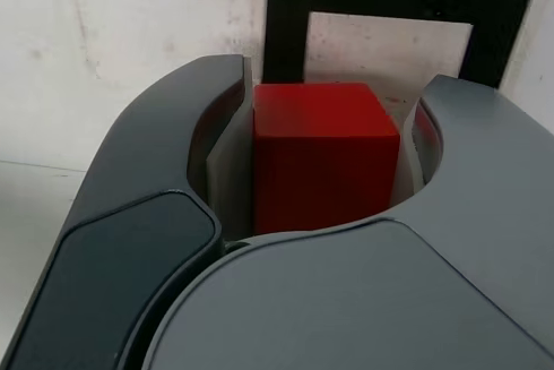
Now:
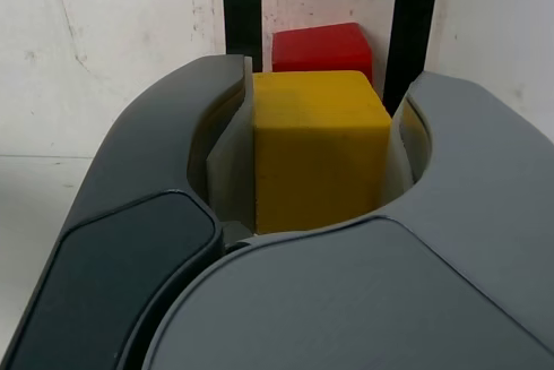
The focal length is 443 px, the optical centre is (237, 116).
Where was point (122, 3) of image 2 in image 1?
[145, 6]
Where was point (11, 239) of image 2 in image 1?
[3, 247]
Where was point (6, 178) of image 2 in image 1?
[0, 184]
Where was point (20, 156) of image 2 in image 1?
[18, 163]
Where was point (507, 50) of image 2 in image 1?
out of view
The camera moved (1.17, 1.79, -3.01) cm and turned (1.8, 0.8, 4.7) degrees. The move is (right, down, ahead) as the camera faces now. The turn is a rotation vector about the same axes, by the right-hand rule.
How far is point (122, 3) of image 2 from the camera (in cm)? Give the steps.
In image 1: (145, 6)
Lens distortion: small
Without the rotation = (145, 6) rotated by (-1.8, -0.8, -4.7) degrees = (131, 28)
Shift in y = 28 − 3 = 25 px
Pixels from centre = 28 − 116 = -88 px
Depth = (focal length × move down − pixels from centre × move ahead) / shift = (443 × 1.79 − (-88) × (-3.01)) / 25 = (792.97 − 264.88) / 25 = 528.09 / 25 = 21.1 cm
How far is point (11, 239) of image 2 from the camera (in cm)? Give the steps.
In image 1: (3, 247)
Lens distortion: small
Without the rotation = (3, 247) rotated by (-1.8, -0.8, -4.7) degrees = (5, 283)
Shift in y = 283 − 239 = 44 px
Pixels from centre = 283 − 116 = 167 px
Depth = (focal length × move down − pixels from centre × move ahead) / shift = (443 × 1.79 − 167 × (-3.01)) / 44 = (792.97 − (-502.67)) / 44 = 1295.64 / 44 = 29.4 cm
